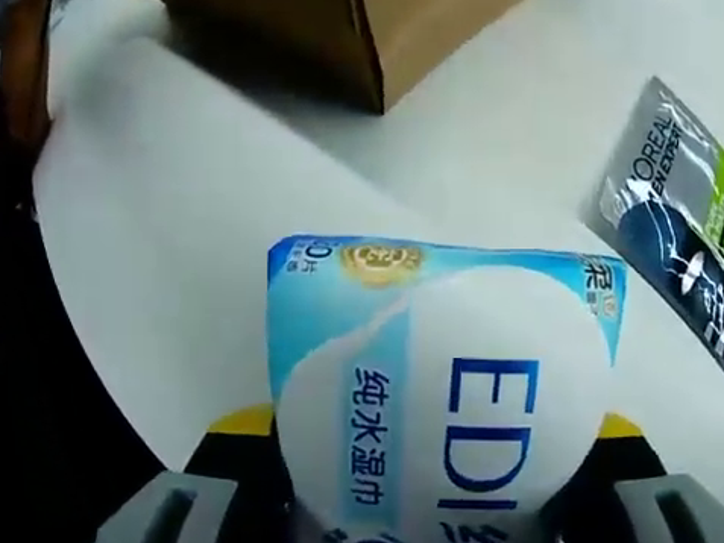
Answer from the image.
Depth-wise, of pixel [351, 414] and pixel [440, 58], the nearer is pixel [351, 414].
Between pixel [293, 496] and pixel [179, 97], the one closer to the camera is pixel [293, 496].
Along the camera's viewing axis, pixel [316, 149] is 13.5 cm out.
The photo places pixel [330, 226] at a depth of 13.1 cm.
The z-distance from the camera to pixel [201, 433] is 13.9 cm.
